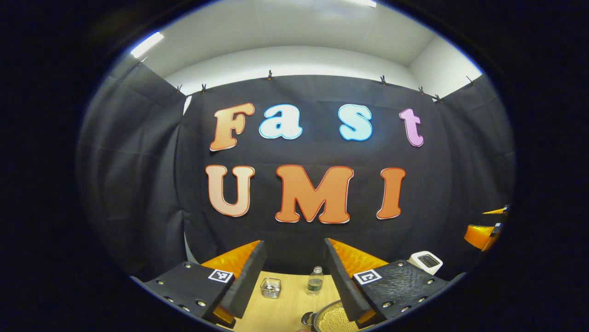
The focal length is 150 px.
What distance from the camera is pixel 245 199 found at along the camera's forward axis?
2.294 ft

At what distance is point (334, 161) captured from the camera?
2.158 ft

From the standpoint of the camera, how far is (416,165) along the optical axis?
0.606 meters

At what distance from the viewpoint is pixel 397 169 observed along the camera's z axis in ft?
2.017

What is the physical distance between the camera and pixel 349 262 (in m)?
0.093

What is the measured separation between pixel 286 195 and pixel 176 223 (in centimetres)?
73.8

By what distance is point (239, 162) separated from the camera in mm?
719

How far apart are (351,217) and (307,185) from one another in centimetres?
28.4

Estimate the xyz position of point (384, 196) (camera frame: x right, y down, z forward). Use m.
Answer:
(0.450, 0.156, 0.619)

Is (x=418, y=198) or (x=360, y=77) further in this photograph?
(x=360, y=77)

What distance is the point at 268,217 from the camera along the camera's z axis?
0.680m

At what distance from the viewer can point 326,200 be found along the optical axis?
64.9cm

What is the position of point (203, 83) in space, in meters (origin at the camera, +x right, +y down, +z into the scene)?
(-0.744, -0.790, 0.846)

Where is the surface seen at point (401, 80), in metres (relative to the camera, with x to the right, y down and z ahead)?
(0.908, -0.851, 0.771)

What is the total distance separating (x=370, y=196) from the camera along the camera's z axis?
62.7cm

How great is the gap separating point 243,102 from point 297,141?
17.04 inches

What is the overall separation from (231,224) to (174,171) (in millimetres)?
512

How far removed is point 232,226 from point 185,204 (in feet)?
1.135

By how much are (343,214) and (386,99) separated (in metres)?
0.775
